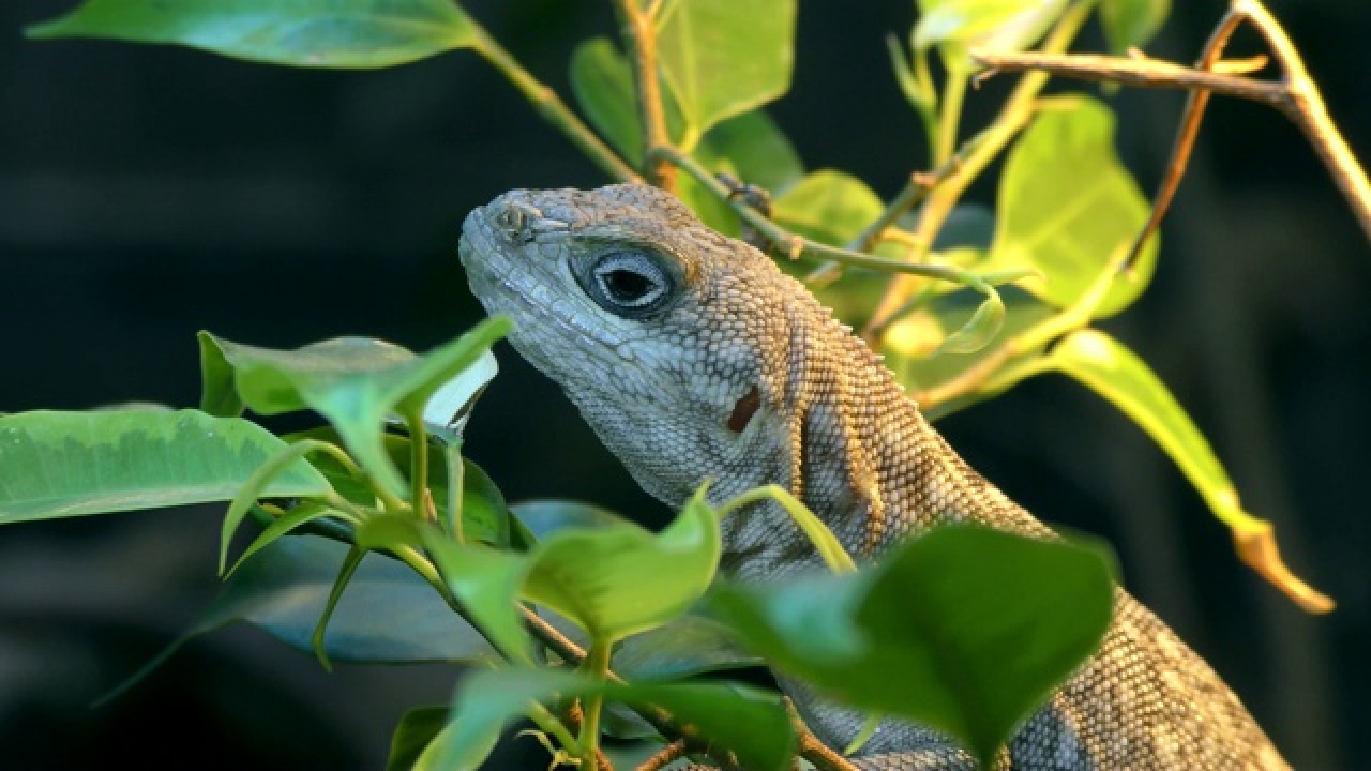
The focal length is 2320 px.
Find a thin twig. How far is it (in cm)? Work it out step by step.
Location: (797, 240)
Endpoints: (654, 153), (962, 283)
Span in pixels = sqrt((962 - 654)^2 + (283 - 153)^2) = 334 px
Physical span: about 3.6 cm
Distance from the camera = focal length * physical span / span in pixels = 2320 * 3.6 / 334 = 25.0 cm
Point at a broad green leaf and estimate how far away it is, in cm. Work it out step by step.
Location: (937, 630)
Endpoints: (727, 622), (1108, 622)
Span in pixels = 1108 - 727 = 381 px
Physical span: about 2.8 cm
Distance from the camera = focal length * physical span / span in pixels = 2320 * 2.8 / 381 = 17.0 cm
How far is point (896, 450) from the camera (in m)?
0.258
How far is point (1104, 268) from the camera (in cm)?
29.5
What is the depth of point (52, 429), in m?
0.196
